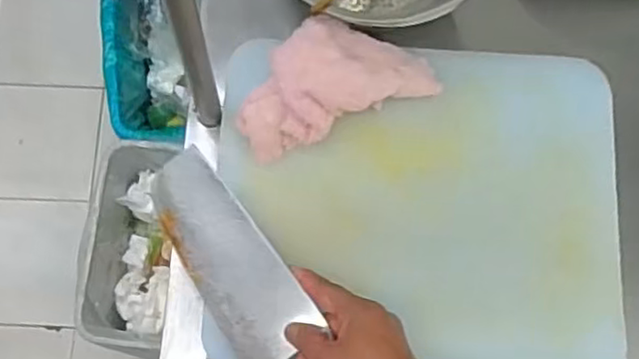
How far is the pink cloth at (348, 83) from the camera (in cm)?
62.1
